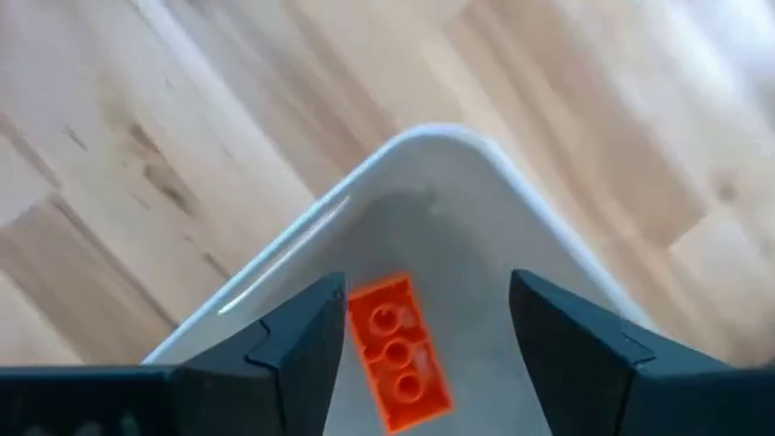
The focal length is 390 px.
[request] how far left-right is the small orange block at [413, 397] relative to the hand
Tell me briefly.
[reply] For the small orange block: 0.2 centimetres left.
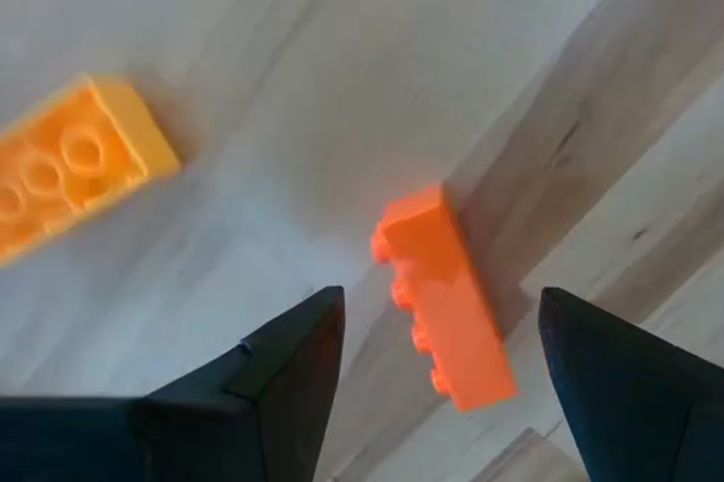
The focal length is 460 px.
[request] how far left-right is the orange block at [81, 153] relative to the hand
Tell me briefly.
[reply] For the orange block at [81, 153]: 10.9 centimetres left.
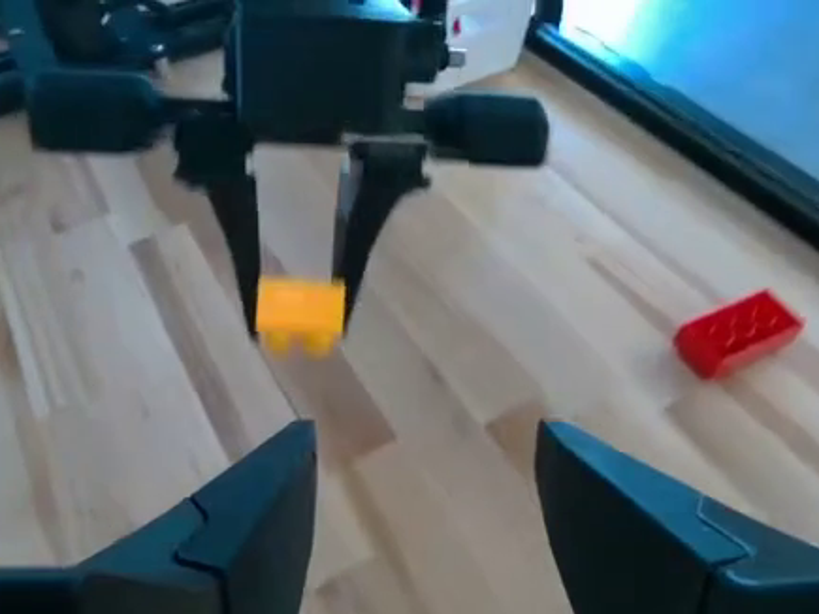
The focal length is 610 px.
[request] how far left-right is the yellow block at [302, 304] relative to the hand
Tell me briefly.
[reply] For the yellow block at [302, 304]: 4.1 centimetres left.
